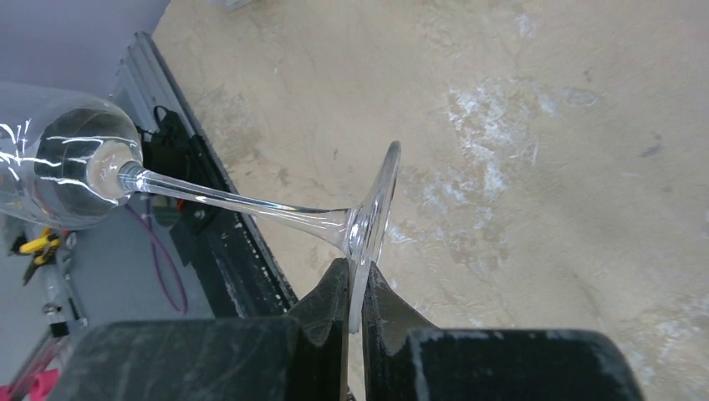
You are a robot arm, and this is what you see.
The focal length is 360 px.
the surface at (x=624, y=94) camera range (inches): 10
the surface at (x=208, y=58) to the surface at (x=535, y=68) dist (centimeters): 44
